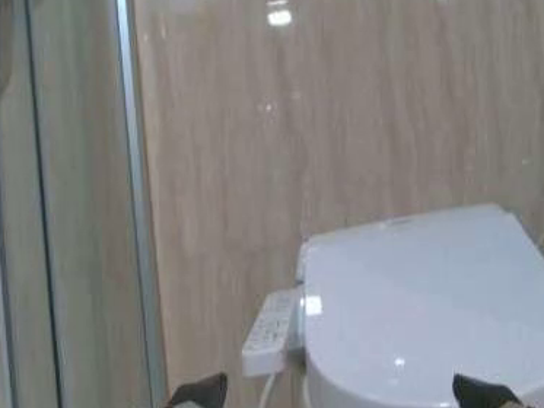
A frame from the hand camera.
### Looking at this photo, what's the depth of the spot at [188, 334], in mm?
1257 millimeters, roughly.

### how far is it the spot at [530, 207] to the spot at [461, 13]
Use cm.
Approximately 42.4 centimeters.

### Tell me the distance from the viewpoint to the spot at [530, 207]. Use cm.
Estimated at 117.7 centimeters.

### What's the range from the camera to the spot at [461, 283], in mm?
679 millimeters or so.

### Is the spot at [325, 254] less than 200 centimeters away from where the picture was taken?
yes

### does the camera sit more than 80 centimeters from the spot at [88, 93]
yes

